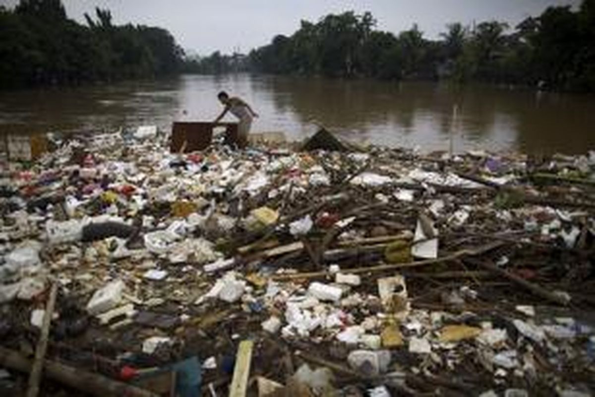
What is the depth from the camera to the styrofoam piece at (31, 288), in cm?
446.9
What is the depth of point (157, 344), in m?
3.828
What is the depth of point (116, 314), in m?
4.246
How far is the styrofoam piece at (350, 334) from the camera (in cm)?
387.1
